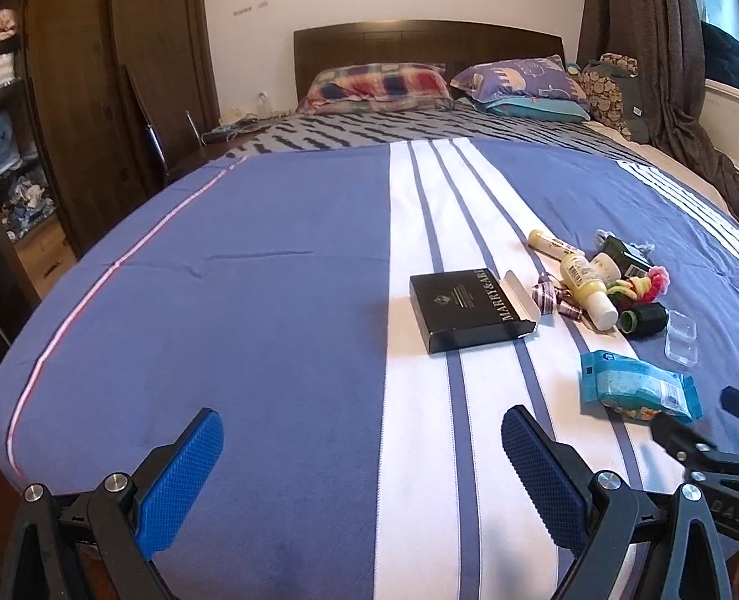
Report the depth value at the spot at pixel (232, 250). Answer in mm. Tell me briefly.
The z-distance from the camera to the spot at pixel (232, 250) is 396 mm.
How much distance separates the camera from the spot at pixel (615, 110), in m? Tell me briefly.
From the lens, the spot at pixel (615, 110) is about 1.102 m away.
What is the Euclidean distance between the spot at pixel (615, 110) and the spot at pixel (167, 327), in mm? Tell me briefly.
Going straight from the spot at pixel (615, 110) to the spot at pixel (167, 327) covers 1829 mm.
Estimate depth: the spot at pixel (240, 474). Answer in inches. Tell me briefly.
From where the picture was taken, the spot at pixel (240, 474) is about 6.9 in away.
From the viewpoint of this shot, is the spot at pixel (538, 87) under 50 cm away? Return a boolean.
False
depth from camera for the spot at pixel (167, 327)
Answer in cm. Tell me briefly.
The camera is separated from the spot at pixel (167, 327) by 28.7 cm.
